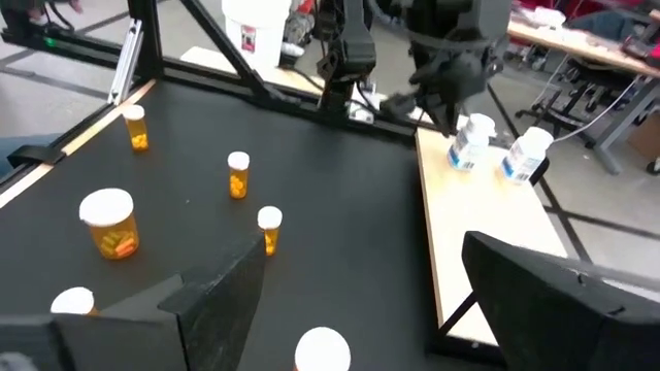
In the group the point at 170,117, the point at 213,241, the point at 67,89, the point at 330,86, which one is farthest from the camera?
the point at 67,89

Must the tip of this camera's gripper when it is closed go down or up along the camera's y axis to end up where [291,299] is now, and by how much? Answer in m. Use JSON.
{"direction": "down", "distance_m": 0.107}

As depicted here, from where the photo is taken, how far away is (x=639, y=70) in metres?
2.092

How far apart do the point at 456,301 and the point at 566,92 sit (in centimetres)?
373.8

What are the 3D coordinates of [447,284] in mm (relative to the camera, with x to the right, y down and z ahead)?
(130, 111, 373)

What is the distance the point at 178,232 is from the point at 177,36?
113.98 inches

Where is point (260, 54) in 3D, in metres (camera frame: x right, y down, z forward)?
(-0.473, -0.885, 2.220)

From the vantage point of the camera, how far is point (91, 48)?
25.51 inches

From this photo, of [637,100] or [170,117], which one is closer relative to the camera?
[170,117]

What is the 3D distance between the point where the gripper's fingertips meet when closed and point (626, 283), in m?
0.261

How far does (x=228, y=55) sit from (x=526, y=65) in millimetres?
4024

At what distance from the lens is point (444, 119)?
499 mm

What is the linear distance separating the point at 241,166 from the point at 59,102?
2.079m

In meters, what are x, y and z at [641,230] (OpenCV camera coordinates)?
(1.963, 0.277, 2.086)

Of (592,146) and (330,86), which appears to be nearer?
(330,86)

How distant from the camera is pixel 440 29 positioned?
0.410 metres

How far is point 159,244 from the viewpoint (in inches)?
15.15

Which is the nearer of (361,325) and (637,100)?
(361,325)

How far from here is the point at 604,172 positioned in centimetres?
254.6

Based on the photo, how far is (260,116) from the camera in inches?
24.34

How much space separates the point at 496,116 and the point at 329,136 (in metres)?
2.679

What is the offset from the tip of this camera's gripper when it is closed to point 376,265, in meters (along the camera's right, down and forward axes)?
(0.048, 0.083, 0.320)

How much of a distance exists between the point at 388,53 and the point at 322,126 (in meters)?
3.186

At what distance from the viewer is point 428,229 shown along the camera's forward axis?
44.1 centimetres

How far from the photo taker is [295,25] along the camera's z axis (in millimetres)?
2801

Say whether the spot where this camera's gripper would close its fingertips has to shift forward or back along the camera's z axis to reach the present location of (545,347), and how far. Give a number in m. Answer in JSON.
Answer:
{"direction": "back", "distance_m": 0.038}

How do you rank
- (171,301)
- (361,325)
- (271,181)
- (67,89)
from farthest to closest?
1. (67,89)
2. (271,181)
3. (361,325)
4. (171,301)
